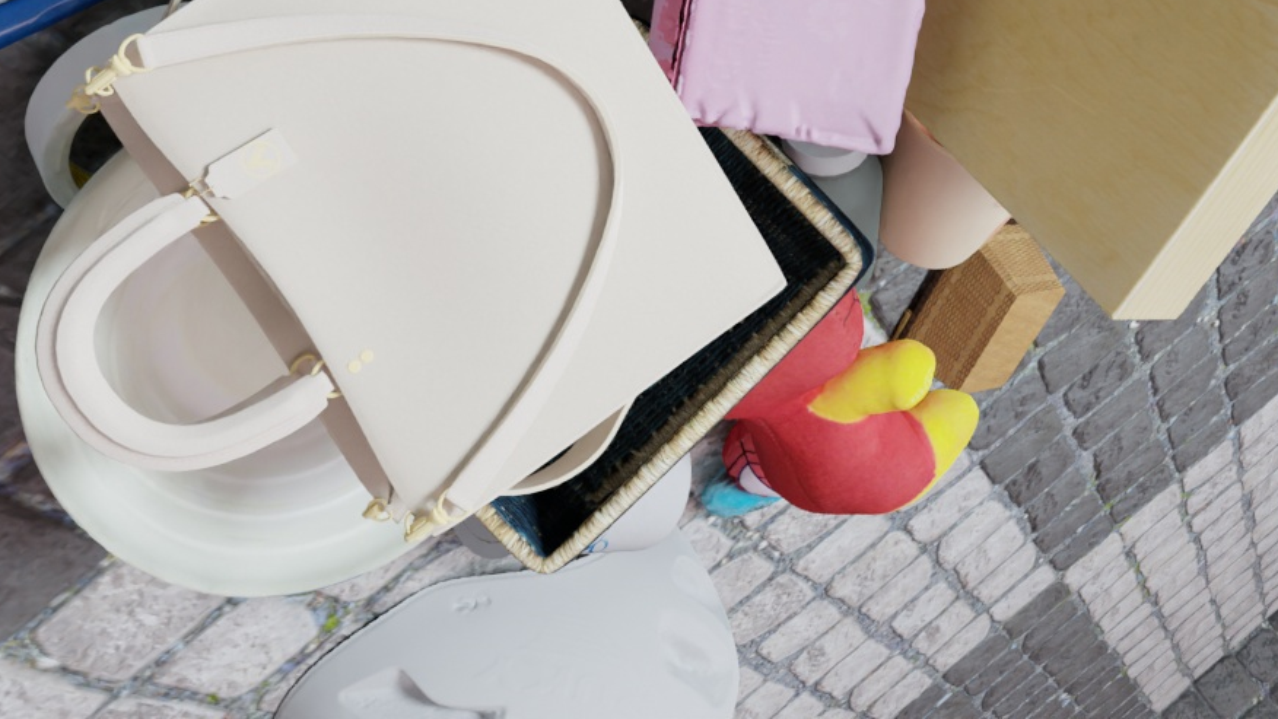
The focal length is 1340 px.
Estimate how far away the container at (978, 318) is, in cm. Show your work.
Opposite edges: (1029, 235), (937, 377)
True size ≈ 11.0 cm
Apparent size = √((1029 − 937)² + (377 − 235)²) = 169 px
Distance = focal length × true size ÷ apparent size = 1340 × 11.0 ÷ 169 = 87.2 cm
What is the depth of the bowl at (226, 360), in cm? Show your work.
Opposite edges: (99, 170), (385, 564)
True size ≈ 17.5 cm
Apparent size = √((385 − 99)² + (564 − 170)²) = 487 px
Distance = focal length × true size ÷ apparent size = 1340 × 17.5 ÷ 487 = 48.2 cm
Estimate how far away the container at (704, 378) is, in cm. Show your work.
Opposite edges: (782, 156), (535, 572)
True size ≈ 20.2 cm
Apparent size = √((782 − 535)² + (572 − 156)²) = 484 px
Distance = focal length × true size ÷ apparent size = 1340 × 20.2 ÷ 484 = 55.9 cm
